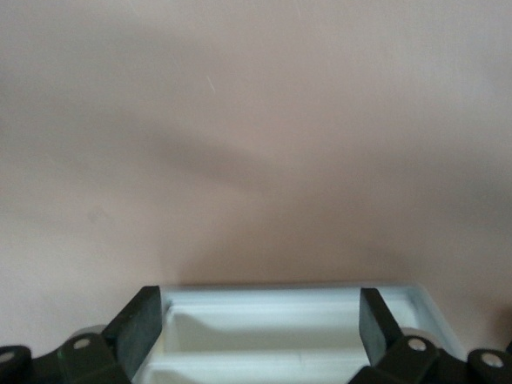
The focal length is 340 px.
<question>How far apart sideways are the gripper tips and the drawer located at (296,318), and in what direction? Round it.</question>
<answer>right 3 cm</answer>
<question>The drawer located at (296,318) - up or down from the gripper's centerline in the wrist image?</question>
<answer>down</answer>
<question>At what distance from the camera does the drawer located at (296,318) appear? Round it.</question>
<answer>36 cm</answer>
